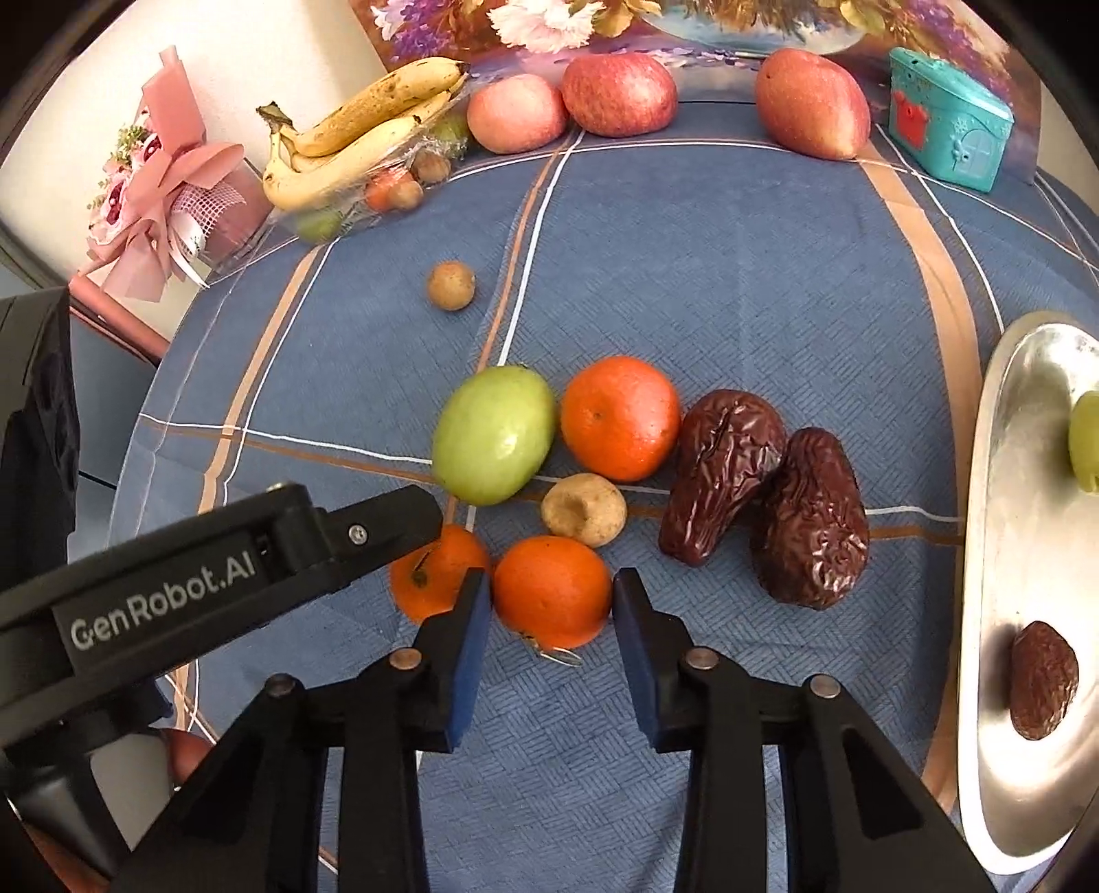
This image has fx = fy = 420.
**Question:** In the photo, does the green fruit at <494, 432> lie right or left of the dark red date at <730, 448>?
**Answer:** left

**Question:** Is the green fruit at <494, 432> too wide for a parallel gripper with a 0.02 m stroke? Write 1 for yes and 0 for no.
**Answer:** 1

